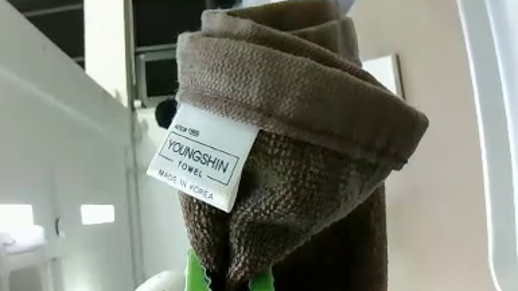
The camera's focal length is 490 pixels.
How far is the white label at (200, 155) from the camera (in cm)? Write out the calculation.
Actual size: about 2.0 cm
Edges: (188, 192), (215, 115)
Size in pixels = sqrt((215 - 188)^2 + (192 - 115)^2) = 82 px
Depth = focal length * actual size / size in pixels = 490 * 2.0 / 82 = 12.0 cm
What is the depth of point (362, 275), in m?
0.138
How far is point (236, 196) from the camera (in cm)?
11.6
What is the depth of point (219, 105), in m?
0.117
